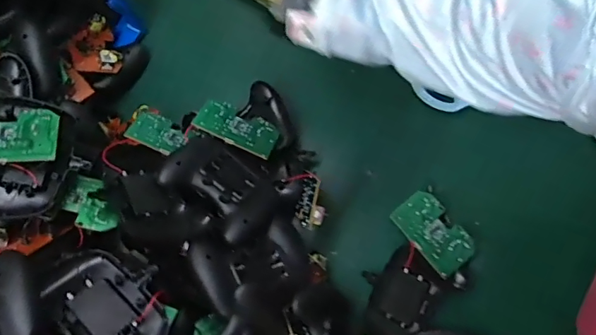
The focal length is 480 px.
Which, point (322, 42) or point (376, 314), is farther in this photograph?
point (376, 314)

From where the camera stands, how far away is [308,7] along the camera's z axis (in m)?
0.32

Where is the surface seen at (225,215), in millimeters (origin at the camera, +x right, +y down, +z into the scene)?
(-75, 49, 496)

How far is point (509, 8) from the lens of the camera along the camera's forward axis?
256mm

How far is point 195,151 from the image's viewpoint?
0.51 metres

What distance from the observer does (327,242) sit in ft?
1.89

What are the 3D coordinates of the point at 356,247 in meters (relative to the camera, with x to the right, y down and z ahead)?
(0.072, 0.097, 0.582)

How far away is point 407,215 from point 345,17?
29.4 centimetres

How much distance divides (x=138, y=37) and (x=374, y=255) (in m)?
0.42

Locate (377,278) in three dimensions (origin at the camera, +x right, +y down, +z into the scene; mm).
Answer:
(90, 126, 543)

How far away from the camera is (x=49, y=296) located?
1.315 ft

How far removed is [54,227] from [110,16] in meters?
0.30

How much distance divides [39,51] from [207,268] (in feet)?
0.96

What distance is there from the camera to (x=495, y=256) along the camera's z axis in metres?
0.56

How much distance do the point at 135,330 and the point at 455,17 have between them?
0.34 m

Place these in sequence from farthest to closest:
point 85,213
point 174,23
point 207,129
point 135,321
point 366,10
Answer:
1. point 174,23
2. point 207,129
3. point 85,213
4. point 135,321
5. point 366,10

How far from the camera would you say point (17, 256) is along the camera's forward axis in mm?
393

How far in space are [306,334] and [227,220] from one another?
0.458 feet

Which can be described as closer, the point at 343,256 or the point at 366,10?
the point at 366,10

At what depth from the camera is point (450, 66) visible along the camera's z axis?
300 millimetres

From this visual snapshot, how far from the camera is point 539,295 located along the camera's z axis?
561mm

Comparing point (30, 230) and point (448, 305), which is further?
point (448, 305)

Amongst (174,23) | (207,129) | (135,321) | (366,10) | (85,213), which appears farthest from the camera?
(174,23)
